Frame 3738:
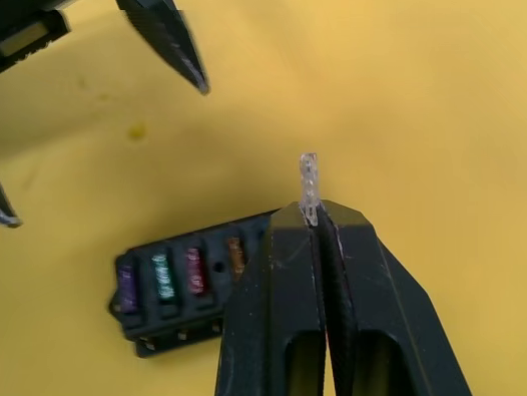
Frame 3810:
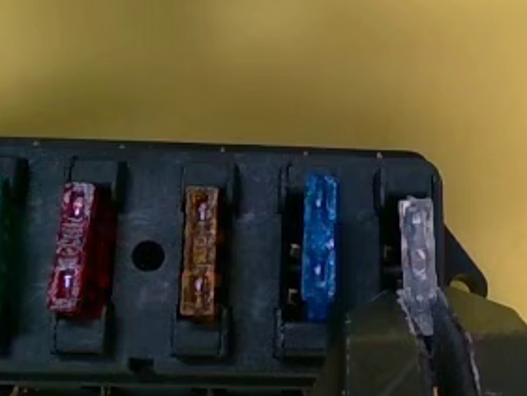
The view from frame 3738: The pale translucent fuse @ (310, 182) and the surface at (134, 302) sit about 3.9 inches from each other.
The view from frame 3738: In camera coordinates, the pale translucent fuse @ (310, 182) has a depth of 4.0 inches.
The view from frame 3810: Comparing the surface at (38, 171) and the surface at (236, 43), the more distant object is the surface at (236, 43).
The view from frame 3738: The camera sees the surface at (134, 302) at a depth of 6.4 inches.
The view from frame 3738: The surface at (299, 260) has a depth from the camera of 2.7 inches.
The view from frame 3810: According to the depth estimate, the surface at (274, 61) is 5.8 inches from the camera.
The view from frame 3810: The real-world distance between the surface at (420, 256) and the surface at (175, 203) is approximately 1.7 inches.
